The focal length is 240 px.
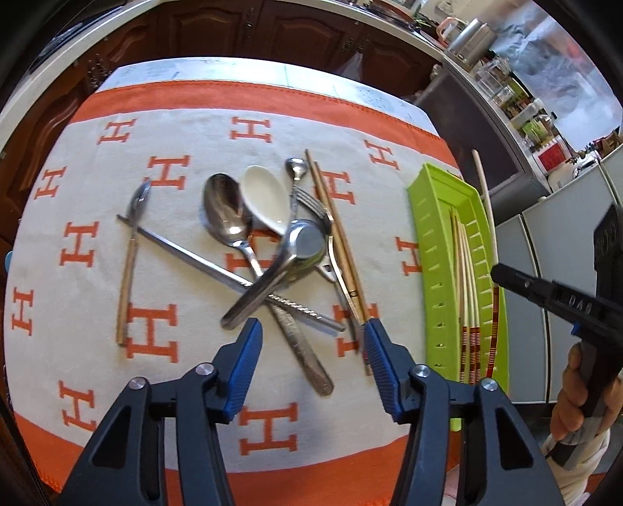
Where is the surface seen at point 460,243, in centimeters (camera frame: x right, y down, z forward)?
(20.7, -2.8, 28.2)

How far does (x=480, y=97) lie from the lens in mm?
494

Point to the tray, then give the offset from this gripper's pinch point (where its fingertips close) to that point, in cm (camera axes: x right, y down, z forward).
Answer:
(435, 249), offset (13.4, -5.1, 10.0)

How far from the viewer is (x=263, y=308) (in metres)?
0.19

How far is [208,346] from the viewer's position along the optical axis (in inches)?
6.43

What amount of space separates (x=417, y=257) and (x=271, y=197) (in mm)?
174

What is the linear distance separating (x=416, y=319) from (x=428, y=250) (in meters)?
0.08

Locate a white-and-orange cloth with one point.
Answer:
[78,202]

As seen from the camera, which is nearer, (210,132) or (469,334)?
(210,132)

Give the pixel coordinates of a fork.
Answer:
[331,249]

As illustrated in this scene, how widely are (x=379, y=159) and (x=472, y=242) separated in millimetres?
178

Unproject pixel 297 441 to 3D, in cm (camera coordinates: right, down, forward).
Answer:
(-1.0, 14.6, 15.8)

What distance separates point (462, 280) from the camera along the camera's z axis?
263 mm

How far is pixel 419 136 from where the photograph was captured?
0.36m

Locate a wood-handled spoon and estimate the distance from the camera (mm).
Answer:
[130, 256], 159 mm

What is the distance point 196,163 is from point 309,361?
0.701 ft

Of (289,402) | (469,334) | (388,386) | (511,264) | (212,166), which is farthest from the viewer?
(511,264)

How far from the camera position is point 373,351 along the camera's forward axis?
96 mm

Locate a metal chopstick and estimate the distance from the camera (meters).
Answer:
[187,253], 0.175 meters

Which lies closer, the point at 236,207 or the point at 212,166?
the point at 236,207

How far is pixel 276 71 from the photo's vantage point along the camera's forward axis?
1.016 ft

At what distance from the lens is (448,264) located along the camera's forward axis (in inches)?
8.25
